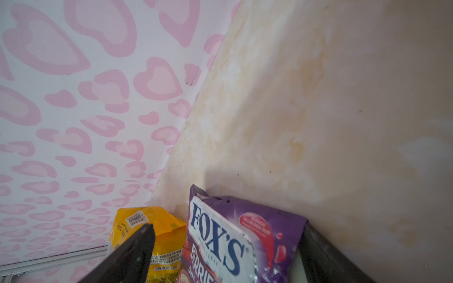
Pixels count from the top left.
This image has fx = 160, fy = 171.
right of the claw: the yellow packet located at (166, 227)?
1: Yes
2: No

2

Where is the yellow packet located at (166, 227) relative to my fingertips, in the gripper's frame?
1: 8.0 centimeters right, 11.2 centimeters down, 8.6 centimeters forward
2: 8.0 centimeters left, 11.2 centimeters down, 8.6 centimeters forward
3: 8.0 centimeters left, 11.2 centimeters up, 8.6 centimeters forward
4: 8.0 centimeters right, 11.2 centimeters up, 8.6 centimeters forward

2

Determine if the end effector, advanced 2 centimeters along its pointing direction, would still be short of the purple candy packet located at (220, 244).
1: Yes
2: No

2

